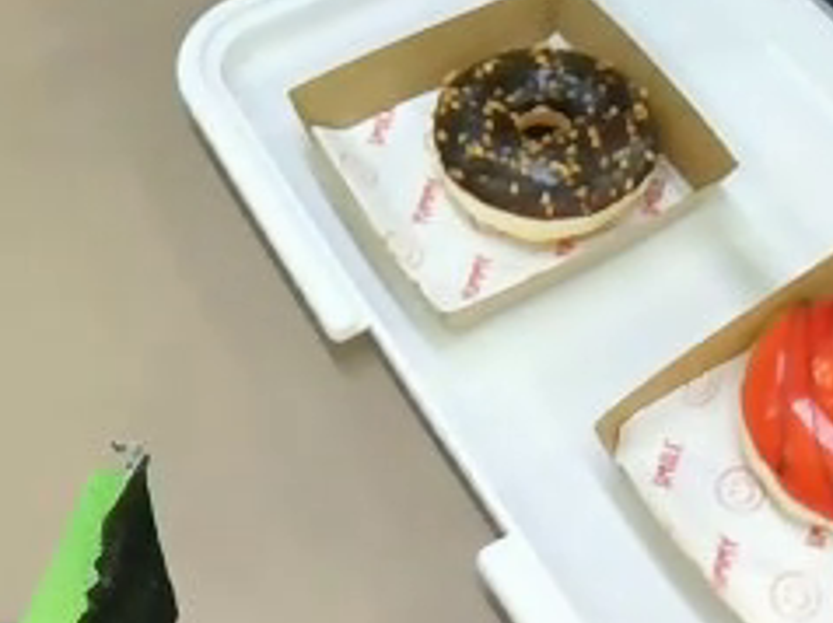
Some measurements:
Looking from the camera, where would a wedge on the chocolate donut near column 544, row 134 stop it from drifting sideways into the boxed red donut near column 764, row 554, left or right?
right

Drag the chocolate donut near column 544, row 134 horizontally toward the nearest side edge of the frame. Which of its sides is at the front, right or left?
right

